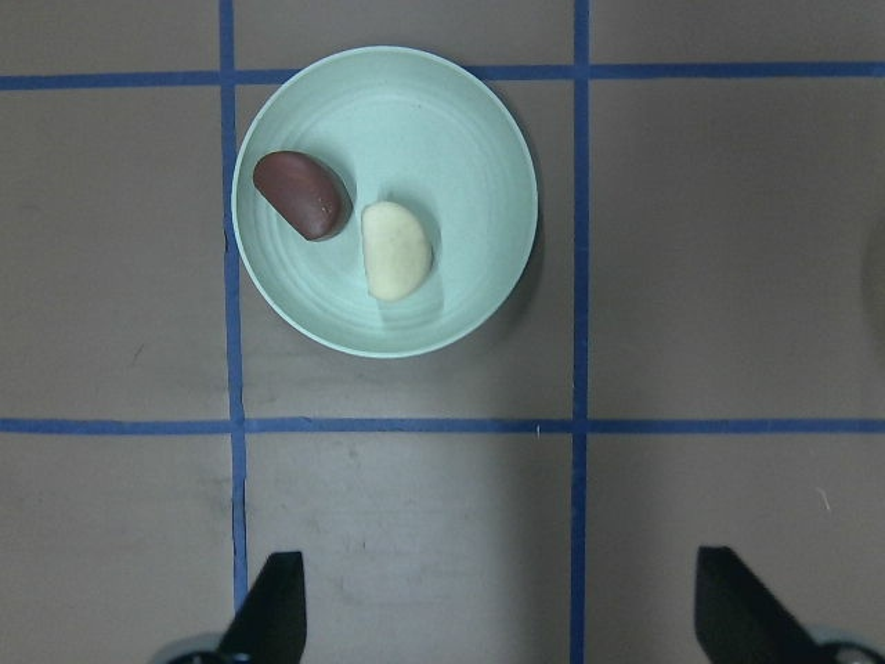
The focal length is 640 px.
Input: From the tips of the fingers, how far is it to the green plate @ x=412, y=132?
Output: About 340 mm from the green plate @ x=412, y=132.
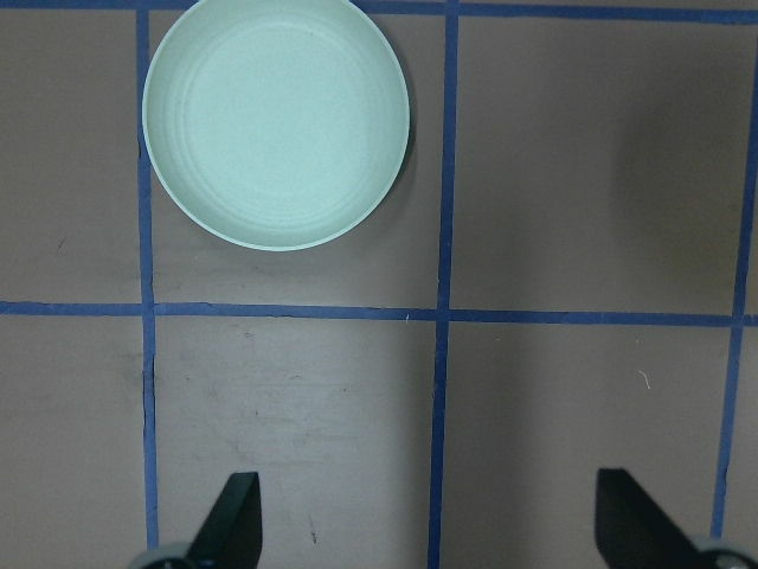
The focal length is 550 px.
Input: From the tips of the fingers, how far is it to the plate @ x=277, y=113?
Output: About 347 mm from the plate @ x=277, y=113.
